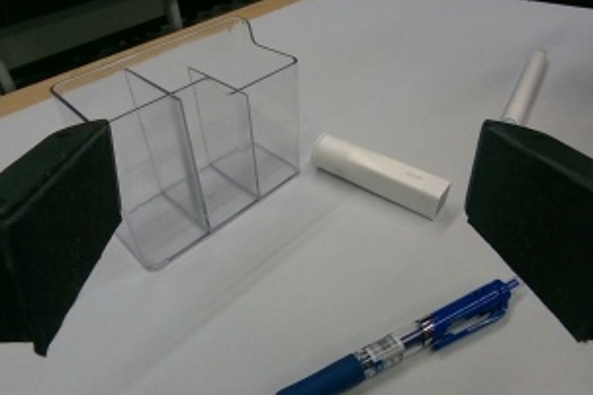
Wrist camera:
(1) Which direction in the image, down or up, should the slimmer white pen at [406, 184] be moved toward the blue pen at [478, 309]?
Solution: down
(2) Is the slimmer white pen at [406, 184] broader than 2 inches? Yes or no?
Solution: no
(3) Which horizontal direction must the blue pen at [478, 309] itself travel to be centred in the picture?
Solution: left
